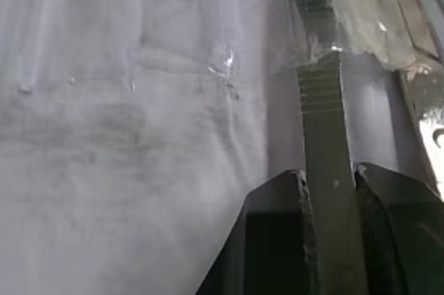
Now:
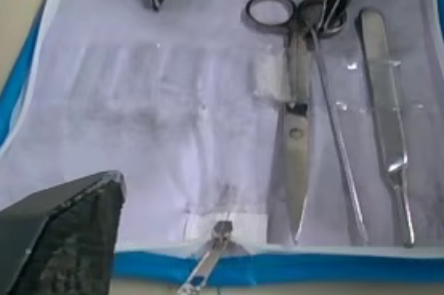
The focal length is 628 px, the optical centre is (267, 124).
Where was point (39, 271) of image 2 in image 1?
on the gripper
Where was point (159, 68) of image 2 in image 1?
[126, 16]
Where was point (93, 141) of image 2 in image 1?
[8, 190]
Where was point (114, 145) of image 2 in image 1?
[56, 193]
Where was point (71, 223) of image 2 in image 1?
on the gripper
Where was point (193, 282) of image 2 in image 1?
out of view
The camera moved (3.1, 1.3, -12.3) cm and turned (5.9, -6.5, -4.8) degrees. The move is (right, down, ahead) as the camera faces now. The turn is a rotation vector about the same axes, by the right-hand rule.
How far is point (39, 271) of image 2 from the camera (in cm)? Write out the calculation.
In image 1: it moves with the camera, so can't triangulate
Depth ≈ 6.8 cm
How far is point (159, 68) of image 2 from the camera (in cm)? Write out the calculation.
In image 1: (126, 16)
Lens distortion: small
Without the rotation = (126, 16) rotated by (-5.9, 6.5, 4.8) degrees = (207, 75)
Parallax in x = 207 - 159 = 48 px
Pixels from centre = 207 - 267 = -60 px
Depth = (focal length · move right - pixels from centre · move ahead) / parallax = (628 · 3.1 - (-60) · (-12.3)) / 48 = (1946.8 - 738) / 48 = 1208.8 / 48 = 25.2 cm
